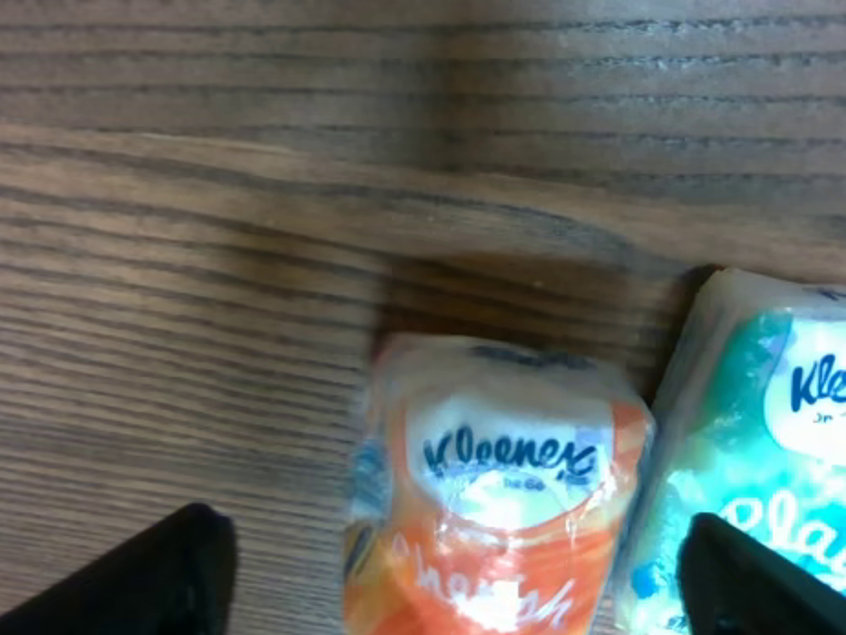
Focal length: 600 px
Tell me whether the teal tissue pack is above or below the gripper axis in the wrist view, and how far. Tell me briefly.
Roughly 1.8 centimeters up.
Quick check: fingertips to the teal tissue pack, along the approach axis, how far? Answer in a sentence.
It's 1.2 centimeters.
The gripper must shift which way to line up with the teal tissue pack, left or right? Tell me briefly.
Right, as far as I can tell.
